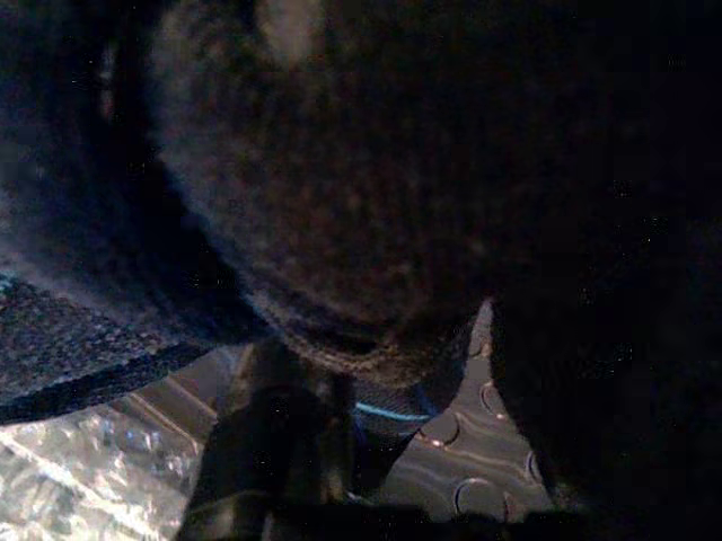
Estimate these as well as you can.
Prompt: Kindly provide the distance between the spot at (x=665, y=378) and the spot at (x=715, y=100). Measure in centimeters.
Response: About 2.9 cm

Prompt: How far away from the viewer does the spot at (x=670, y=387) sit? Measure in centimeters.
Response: About 5.0 cm

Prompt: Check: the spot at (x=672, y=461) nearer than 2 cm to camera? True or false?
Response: False

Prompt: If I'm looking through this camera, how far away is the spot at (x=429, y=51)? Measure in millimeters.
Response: About 42 mm

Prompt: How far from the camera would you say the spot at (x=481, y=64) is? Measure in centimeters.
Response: About 4.2 cm

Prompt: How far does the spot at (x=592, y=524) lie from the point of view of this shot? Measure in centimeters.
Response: About 6.1 cm

